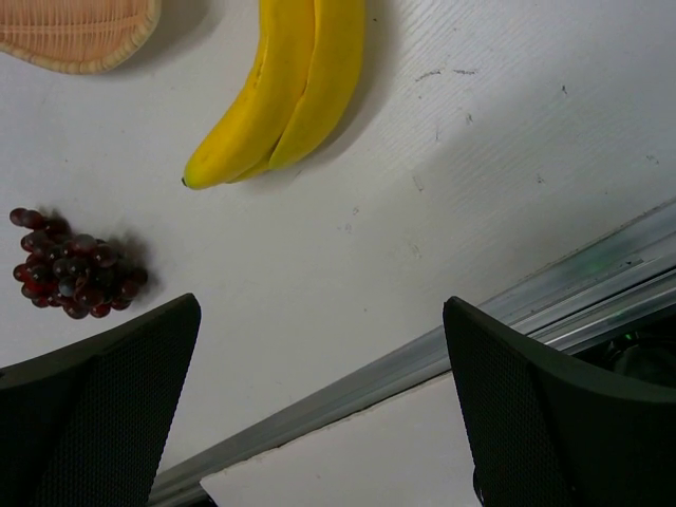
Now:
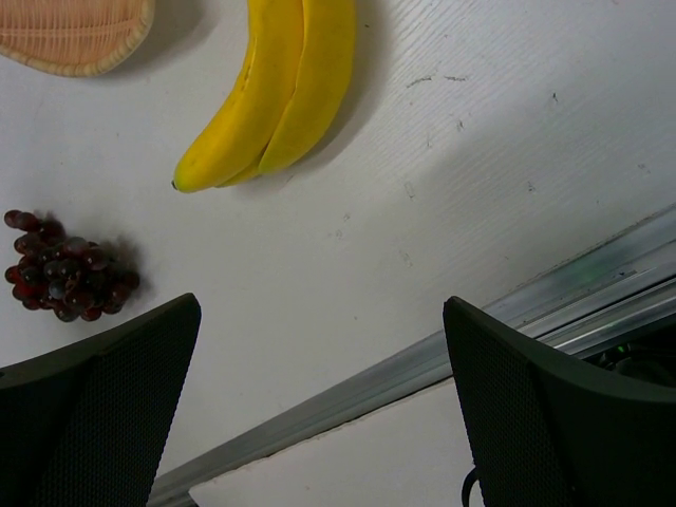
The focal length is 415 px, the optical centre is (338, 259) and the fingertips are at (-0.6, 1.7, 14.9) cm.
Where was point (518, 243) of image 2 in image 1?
[526, 234]
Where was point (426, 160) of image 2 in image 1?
[435, 153]
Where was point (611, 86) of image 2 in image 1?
[620, 78]
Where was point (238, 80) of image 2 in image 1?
[249, 77]
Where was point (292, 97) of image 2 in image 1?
[303, 93]
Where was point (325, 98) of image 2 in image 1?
[336, 93]
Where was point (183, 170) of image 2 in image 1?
[194, 167]
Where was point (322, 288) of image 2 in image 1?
[331, 282]
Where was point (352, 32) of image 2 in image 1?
[361, 27]
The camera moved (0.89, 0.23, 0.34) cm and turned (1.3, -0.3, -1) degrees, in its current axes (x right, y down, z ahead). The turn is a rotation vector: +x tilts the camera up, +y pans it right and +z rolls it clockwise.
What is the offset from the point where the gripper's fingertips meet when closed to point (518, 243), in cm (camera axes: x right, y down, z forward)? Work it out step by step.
In image 1: (526, 234)
Lens distortion: small, but there's too little parallax to triangulate reliably
Depth by eye ≈ 25.5 cm
Right of the camera = (x − centre x) × depth ÷ focal length = (518 − 338) × 25.5 ÷ 415 = 11.1 cm
Down from the camera = (y − centre y) × depth ÷ focal length = (243 − 259) × 25.5 ÷ 415 = -1.0 cm
From the fingertips = (right, down, depth) − fingertips = (11.1, -1.0, 25.5) − (-0.6, 1.7, 14.9) = (11.7, -2.7, 10.6) cm
If I closed now, would that point be between the fingertips? no
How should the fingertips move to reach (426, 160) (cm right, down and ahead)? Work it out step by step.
In image 1: (435, 153)
Lens distortion: small
Corrected for the turn = (435, 153) rotated by (-1.3, 0.3, 1) degrees = (439, 165)
Parallax in x = 439 − 426 = 13 px
Pixels from centre = 439 − 338 = 101 px
Depth = (focal length × move right − pixels from centre × move ahead) ÷ parallax = (415 × 0.89 − 101 × 0.34) ÷ 13 = (369.35 − 34.34) ÷ 13 = 335.01 ÷ 13 = 25.8 cm
Right of the camera = (x − centre x) × depth ÷ focal length = (426 − 338) × 25.8 ÷ 415 = 5.5 cm
Down from the camera = (y − centre y) × depth ÷ focal length = (160 − 259) × 25.8 ÷ 415 = -6.2 cm
From the fingertips = (right, down, depth) − fingertips = (5.5, -6.2, 25.8) − (-0.6, 1.7, 14.9) = (6.1, -7.9, 10.9) cm
If I closed now, would that point be between the fingertips? no
